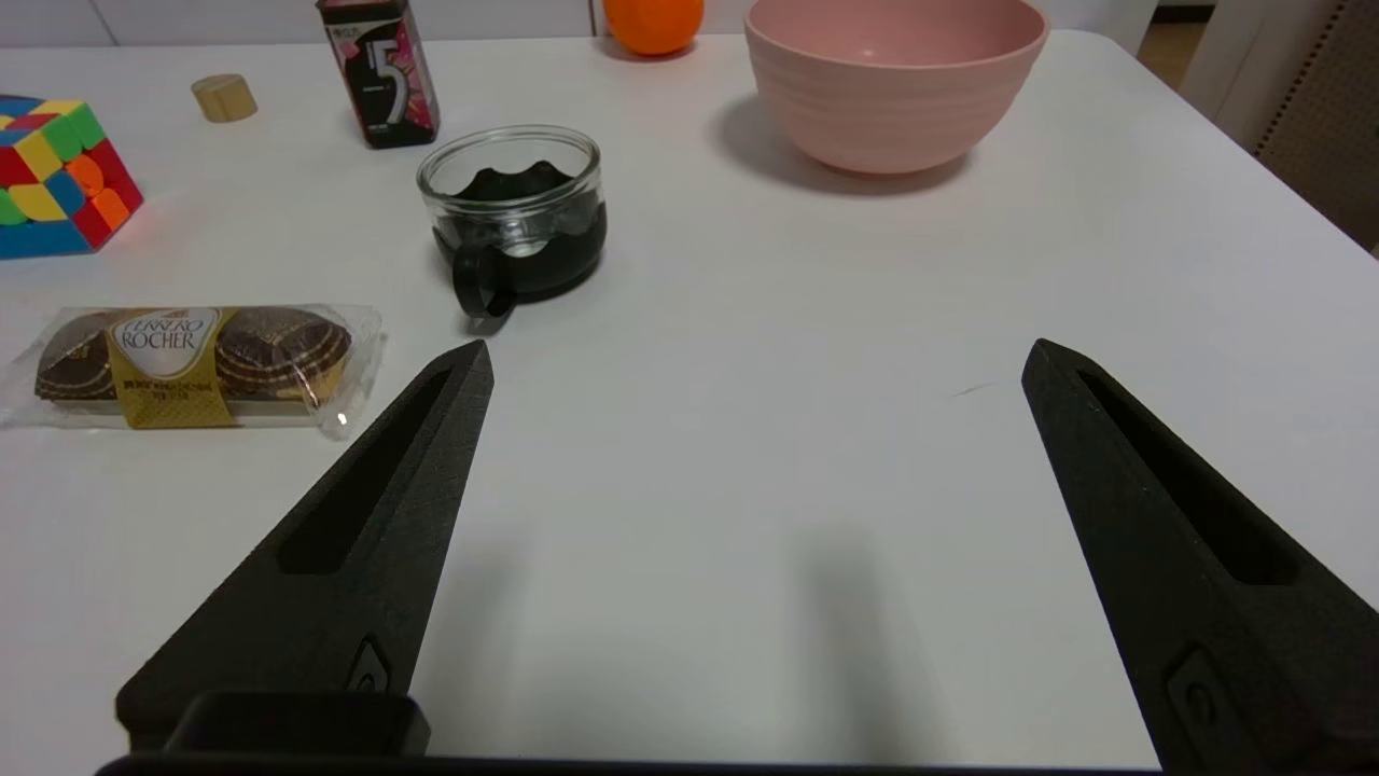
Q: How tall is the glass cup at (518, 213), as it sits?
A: 52 millimetres
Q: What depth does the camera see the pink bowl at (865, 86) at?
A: 312 millimetres
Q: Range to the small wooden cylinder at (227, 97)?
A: 462 millimetres
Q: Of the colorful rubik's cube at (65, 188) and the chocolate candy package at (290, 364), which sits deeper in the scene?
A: the colorful rubik's cube
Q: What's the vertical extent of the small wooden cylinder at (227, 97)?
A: 21 millimetres
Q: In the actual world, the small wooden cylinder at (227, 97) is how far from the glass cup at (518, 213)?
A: 330 millimetres
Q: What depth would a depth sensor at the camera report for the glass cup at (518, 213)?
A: 276 millimetres
